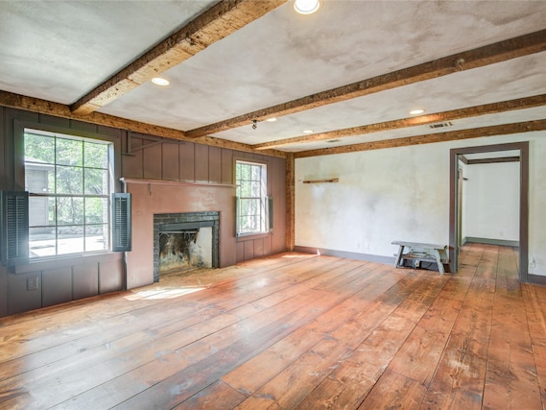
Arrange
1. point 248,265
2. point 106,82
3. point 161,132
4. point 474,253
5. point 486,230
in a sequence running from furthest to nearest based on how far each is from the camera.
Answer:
1. point 486,230
2. point 474,253
3. point 248,265
4. point 161,132
5. point 106,82

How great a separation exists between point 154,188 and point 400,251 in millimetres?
4409

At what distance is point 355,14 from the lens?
65.7 inches

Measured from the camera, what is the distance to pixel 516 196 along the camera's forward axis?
7.11m

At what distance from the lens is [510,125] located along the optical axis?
4172mm

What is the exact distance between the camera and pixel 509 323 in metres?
2.79

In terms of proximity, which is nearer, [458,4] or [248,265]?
[458,4]

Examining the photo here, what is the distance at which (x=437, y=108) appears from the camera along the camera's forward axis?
3.40 metres

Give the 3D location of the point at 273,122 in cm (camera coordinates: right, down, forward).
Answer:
(1, -124, 417)

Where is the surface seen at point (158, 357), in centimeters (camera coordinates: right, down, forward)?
(-93, 125, 231)

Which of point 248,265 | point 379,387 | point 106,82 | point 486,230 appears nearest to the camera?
point 379,387

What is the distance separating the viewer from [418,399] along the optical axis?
68.6 inches

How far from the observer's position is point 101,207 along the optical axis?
156 inches

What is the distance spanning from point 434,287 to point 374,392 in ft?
9.05

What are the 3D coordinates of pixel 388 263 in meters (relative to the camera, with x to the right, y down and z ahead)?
(2.29, 1.16, 5.38)

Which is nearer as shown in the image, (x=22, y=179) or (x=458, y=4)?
(x=458, y=4)

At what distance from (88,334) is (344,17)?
342 centimetres

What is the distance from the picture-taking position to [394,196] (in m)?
5.33

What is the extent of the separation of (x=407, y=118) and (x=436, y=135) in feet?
4.43

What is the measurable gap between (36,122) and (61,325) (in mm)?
2305

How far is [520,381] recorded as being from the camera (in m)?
1.89

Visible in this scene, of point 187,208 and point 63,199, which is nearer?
point 63,199

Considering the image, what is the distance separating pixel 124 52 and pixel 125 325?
2.53 meters
